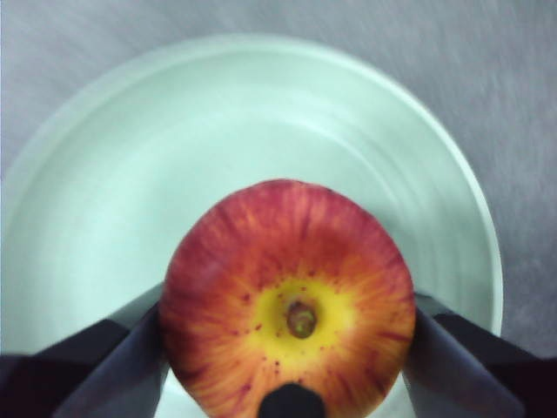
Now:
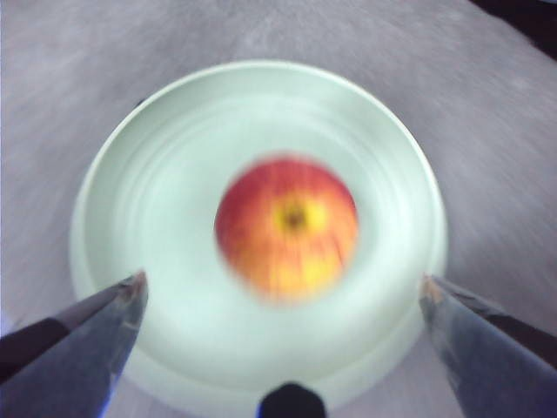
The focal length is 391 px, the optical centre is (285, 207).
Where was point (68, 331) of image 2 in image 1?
on the gripper
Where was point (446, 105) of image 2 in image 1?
[491, 88]
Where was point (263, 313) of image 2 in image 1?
hidden
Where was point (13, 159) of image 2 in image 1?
out of view
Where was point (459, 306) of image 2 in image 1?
on the gripper
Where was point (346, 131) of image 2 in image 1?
[352, 129]
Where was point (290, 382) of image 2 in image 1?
out of view
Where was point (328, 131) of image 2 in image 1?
[328, 130]
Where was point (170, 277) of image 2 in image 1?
hidden
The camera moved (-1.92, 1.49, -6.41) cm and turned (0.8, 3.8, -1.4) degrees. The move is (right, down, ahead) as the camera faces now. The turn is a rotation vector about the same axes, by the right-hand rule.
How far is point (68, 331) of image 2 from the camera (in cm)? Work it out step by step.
Match in image 1: it moves with the camera, so can't triangulate
Depth ≈ 8.9 cm
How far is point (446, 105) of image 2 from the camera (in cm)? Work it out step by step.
Match in image 1: (491, 88)
Lens distortion: small
Corrected for the turn = (491, 88) rotated by (-0.8, -3.8, 1.4) degrees = (461, 102)
Disparity in x = 461 - 446 = 15 px
Pixels from centre = 461 - 285 = 176 px
Depth = (focal length · move right - pixels from centre · move ahead) / disparity = (391 · (-1.92) - 176 · (-6.41)) / 15 = (-750.72 - (-1128.16)) / 15 = 377.44 / 15 = 25.2 cm
